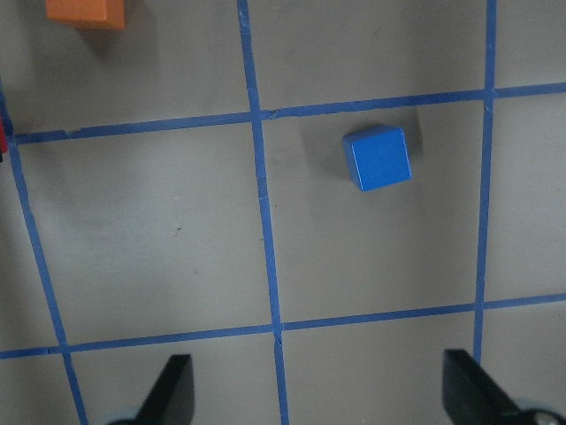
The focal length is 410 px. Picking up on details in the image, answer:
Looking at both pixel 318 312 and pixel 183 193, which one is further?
pixel 318 312

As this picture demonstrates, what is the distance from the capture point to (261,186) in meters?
0.432

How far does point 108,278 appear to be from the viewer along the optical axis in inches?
17.81

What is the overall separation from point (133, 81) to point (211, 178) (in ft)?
0.392

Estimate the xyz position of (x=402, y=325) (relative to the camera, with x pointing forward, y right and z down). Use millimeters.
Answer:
(484, 139, 133)

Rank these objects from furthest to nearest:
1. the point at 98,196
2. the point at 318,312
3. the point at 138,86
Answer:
the point at 318,312 → the point at 98,196 → the point at 138,86

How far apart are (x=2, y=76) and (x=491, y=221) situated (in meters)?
0.523

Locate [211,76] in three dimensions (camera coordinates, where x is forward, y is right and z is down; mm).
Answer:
(401, -71, -132)

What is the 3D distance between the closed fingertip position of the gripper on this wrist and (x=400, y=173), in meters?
0.260

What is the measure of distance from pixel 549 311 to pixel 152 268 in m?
0.465

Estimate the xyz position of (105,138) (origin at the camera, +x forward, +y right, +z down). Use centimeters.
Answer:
(41.2, -18.0, -7.4)

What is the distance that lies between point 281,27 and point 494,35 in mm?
210

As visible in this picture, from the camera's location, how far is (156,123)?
1.347 ft

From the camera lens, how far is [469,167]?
43.7 centimetres

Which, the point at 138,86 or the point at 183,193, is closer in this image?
the point at 138,86

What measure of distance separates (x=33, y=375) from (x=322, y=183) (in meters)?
0.405

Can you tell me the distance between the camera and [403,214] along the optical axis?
448 millimetres

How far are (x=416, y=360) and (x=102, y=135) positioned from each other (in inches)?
17.14

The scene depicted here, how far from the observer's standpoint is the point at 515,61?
1.344 feet

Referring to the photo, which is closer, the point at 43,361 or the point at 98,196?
the point at 98,196

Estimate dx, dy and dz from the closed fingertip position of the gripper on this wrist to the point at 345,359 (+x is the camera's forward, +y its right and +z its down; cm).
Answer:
(33.2, 6.1, 11.8)

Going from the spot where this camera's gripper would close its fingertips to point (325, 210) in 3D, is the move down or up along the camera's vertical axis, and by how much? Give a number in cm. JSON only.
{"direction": "up", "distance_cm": 6.0}

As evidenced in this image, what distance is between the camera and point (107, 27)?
0.371 metres

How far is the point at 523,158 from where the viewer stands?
43.6 cm

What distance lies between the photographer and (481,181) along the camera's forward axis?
441 mm

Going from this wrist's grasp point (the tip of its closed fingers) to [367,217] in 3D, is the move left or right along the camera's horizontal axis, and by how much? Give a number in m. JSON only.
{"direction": "right", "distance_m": 0.078}

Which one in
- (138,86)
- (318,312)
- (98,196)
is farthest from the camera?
(318,312)
